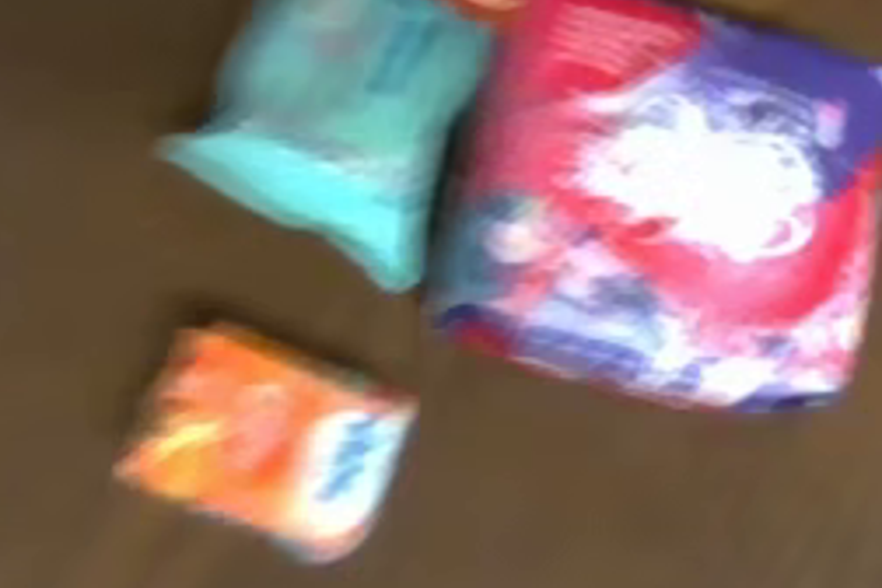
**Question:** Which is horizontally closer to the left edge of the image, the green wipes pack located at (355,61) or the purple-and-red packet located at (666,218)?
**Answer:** The green wipes pack.

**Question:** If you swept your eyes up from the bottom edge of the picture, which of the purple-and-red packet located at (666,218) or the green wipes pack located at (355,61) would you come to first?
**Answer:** The purple-and-red packet.

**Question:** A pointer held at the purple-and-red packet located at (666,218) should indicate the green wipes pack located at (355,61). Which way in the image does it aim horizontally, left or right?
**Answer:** Left.

